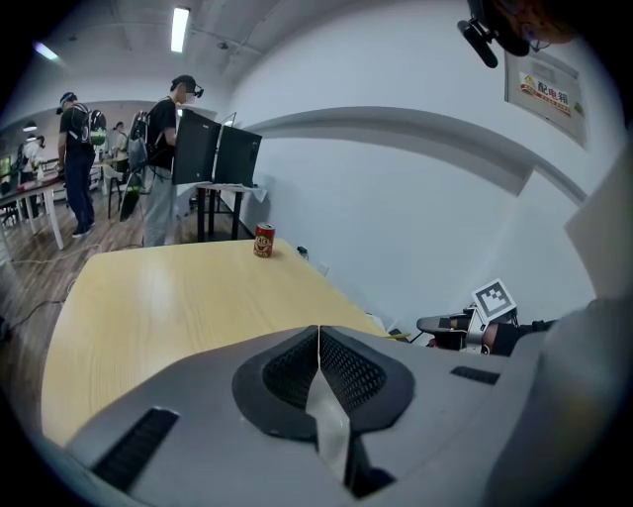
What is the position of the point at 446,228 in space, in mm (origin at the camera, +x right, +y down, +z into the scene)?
(629, -118, 593)

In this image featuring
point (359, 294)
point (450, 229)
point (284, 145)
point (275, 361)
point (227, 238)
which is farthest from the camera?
point (227, 238)

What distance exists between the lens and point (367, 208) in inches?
34.07

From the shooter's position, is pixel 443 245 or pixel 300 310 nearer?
pixel 300 310

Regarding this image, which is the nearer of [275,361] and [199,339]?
[275,361]

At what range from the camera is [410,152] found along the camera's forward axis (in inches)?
25.26

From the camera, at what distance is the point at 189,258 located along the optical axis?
0.30 meters

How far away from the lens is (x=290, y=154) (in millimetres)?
1276

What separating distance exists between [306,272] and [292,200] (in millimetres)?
1071

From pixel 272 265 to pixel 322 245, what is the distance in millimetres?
766

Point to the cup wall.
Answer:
(325, 410)

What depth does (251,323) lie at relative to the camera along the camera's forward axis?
8.92 inches

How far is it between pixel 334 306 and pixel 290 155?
4.756ft

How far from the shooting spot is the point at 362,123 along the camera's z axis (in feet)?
2.57

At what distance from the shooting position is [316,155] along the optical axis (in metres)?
1.08

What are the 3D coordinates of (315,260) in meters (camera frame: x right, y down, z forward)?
(-0.023, 0.069, 1.206)

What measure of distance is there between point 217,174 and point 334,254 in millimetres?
1157

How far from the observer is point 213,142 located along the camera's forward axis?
2.756ft
